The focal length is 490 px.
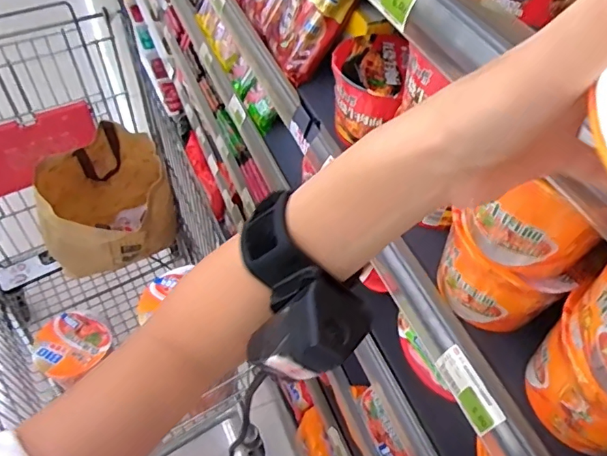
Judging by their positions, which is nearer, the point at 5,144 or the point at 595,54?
the point at 595,54

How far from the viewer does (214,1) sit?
3.122ft

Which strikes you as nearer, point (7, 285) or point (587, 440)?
point (587, 440)

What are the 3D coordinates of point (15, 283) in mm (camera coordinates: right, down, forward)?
(-684, 132, 1167)

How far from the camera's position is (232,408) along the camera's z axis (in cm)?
122.4

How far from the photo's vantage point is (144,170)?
3.952 ft

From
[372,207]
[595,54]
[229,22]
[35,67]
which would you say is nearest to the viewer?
[595,54]

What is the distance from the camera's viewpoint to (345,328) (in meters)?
0.211

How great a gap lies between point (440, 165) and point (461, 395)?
0.370 metres

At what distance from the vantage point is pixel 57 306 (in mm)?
1150

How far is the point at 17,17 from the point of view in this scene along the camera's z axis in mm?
970

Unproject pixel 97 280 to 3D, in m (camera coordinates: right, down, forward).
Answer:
(-0.492, 0.126, 1.176)

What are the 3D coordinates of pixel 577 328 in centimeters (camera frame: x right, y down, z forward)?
(20.5, 7.5, 36.8)

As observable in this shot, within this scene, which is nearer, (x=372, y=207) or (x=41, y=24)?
(x=372, y=207)

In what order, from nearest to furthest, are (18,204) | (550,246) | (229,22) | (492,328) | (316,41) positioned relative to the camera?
(550,246)
(492,328)
(316,41)
(229,22)
(18,204)

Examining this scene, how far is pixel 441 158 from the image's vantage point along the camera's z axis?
180 millimetres

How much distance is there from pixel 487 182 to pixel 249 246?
0.384ft

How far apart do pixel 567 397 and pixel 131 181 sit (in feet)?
3.507

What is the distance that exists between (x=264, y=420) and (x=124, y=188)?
74.1cm

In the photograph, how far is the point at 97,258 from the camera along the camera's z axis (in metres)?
1.146

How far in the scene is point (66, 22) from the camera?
40.03 inches

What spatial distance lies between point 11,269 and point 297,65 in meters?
0.905

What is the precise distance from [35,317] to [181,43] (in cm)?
94.1
